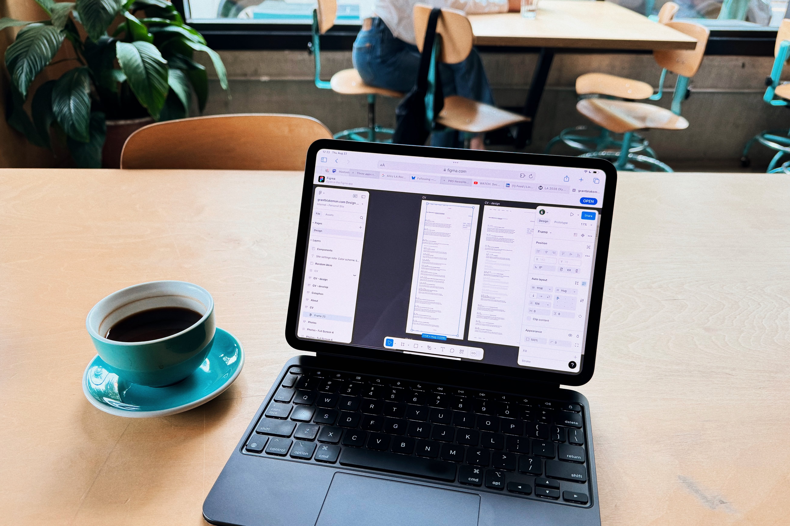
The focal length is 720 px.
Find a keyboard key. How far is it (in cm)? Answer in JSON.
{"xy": [398, 464], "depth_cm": 58.3}
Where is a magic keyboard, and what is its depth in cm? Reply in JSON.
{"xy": [428, 433], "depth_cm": 60.7}
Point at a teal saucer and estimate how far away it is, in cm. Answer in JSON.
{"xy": [171, 395], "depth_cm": 64.2}
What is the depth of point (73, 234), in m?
0.933
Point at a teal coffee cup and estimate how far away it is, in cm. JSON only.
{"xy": [161, 350], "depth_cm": 59.7}
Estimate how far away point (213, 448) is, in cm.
61.1
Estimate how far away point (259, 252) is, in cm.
90.3
